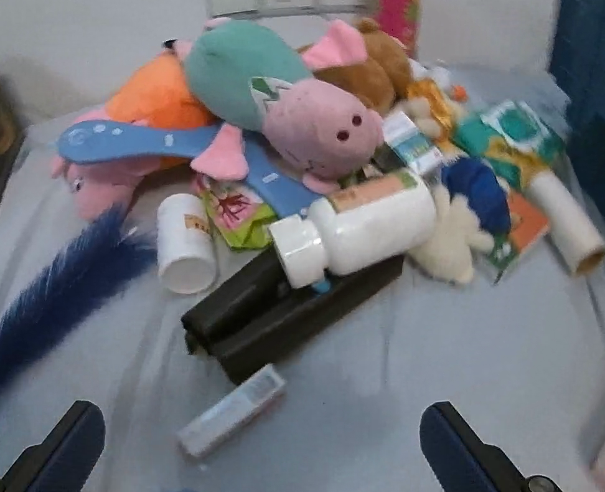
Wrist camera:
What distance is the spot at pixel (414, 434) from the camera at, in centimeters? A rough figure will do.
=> 21 centimeters.
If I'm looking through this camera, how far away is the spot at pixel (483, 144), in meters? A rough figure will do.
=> 0.34 meters.
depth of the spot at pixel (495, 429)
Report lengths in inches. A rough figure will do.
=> 8 inches.
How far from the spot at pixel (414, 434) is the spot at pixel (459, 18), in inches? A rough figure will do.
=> 25 inches.
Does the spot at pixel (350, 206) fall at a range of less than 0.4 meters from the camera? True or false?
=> True.
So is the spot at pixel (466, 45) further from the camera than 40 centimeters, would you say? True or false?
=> True.
